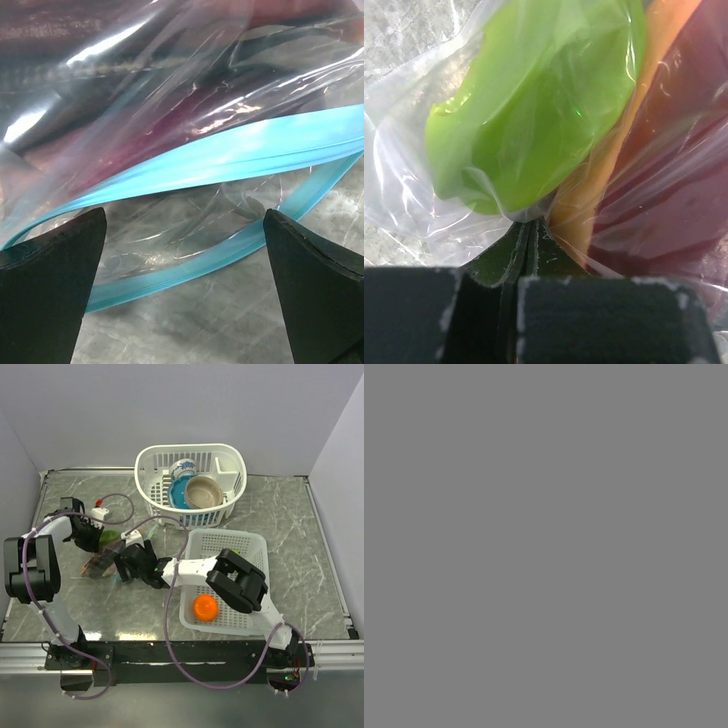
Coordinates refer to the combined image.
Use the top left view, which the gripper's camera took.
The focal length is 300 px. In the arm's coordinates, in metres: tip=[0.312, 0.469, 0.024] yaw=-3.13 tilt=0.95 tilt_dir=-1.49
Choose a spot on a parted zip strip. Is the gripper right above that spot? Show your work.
Parted zip strip: pixel (233, 152)
Going straight down, the gripper lands at: (186, 216)
Error right in the image ≈ 0.024 m
Error up in the image ≈ 0.029 m
Image right, in the arm's axes = (cos(yaw), sin(yaw)) = (cos(-3.13), sin(-3.13)) = (-1.000, -0.012)
Image up, in the arm's axes = (-sin(yaw), cos(yaw)) = (0.012, -1.000)
Move = error right × image right + error up × image up = 0.024 × (-1.000, -0.012) + 0.029 × (0.012, -1.000) = (-0.024, -0.029) m
Target = tip + move = (0.312, 0.469) + (-0.024, -0.029) = (0.288, 0.440) m
Distance to move = √((-0.024)² + (-0.029)²) = 0.038 m
Lined up (within 0.02 m)? 0.038 ≥ 0.02, so no
